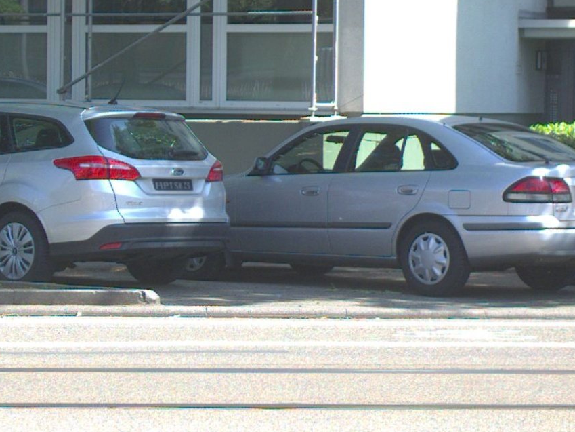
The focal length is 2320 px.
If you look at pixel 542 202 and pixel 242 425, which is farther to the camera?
pixel 542 202

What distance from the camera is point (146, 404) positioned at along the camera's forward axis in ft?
37.4

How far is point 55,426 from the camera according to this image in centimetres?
1055

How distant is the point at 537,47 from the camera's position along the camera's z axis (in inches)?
1268

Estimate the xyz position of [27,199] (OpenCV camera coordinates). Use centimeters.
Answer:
(-204, -13, 1813)

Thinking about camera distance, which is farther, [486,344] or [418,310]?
[418,310]

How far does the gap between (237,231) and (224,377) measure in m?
5.68

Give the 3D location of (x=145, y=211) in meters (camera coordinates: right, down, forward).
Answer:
(-1.08, -0.03, 17.65)

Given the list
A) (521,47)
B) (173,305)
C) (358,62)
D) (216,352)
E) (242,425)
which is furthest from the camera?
(521,47)

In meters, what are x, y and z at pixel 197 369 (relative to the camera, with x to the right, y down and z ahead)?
(-0.49, 0.84, 12.74)

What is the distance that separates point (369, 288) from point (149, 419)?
27.5 ft

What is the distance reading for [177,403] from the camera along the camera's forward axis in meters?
11.5

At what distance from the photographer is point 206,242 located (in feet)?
58.8

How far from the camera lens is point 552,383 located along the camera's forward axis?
12485mm

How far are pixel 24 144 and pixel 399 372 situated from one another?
6245 millimetres

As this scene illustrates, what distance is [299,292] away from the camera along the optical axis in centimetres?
1849

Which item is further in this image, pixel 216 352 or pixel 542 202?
pixel 542 202

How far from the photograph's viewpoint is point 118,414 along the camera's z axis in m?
11.1

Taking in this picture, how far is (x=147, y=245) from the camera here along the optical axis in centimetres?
1772

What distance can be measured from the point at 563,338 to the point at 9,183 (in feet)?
16.7

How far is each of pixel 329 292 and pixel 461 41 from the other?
1085cm

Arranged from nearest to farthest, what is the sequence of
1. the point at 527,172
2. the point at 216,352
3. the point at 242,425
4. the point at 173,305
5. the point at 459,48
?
the point at 242,425 → the point at 216,352 → the point at 173,305 → the point at 527,172 → the point at 459,48

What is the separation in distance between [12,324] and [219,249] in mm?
2862
